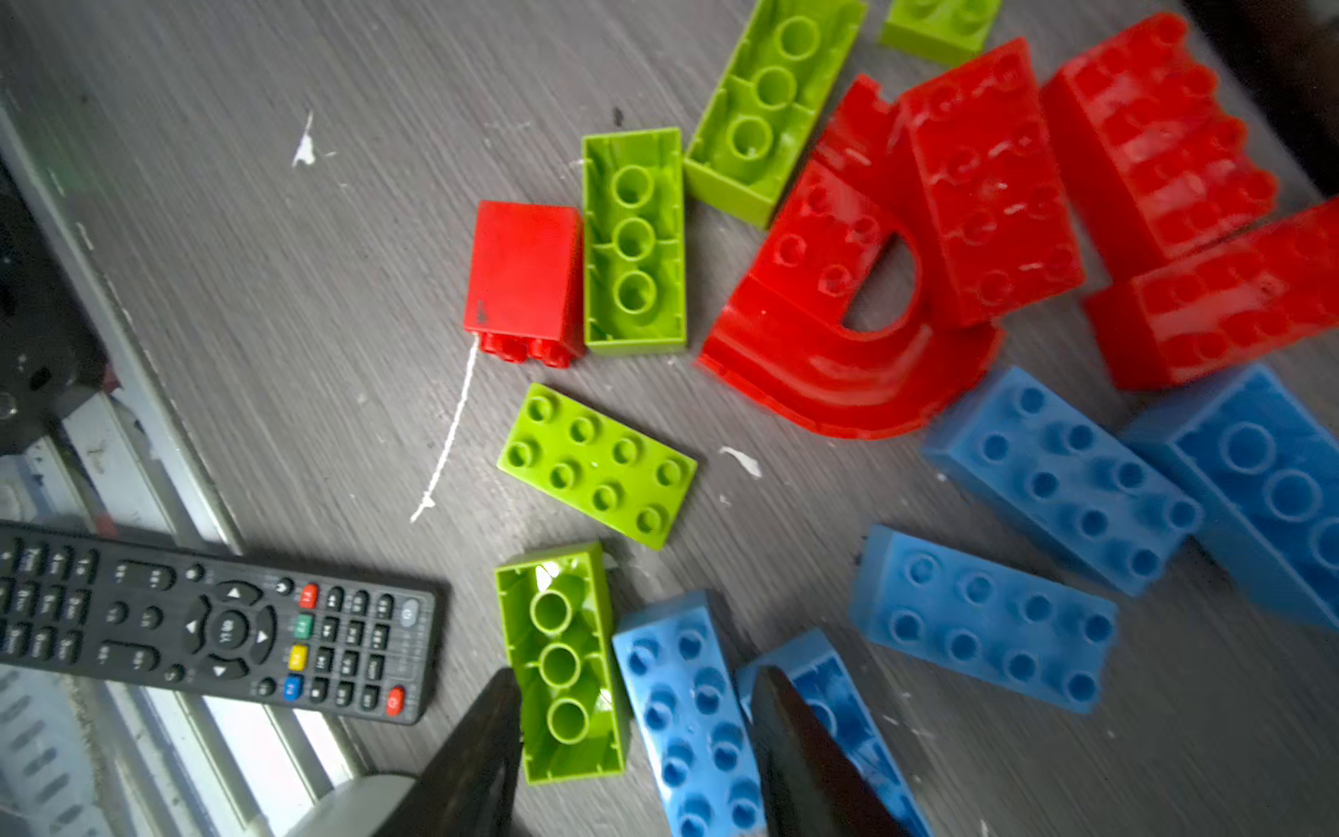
Q: From what you can see, is the studs-up green brick at [583, 457] narrow enough to fit between fingers opened to 0.6 inches? Answer yes or no.
A: No
Q: Compared with the lime green lego at [941, 30], is the studs-up green brick at [583, 457] further right or left in the photo?
A: Left
Q: With respect to the picture, does the lime green lego at [941, 30] head down or up to reach the studs-up green brick at [583, 457]?
A: Down
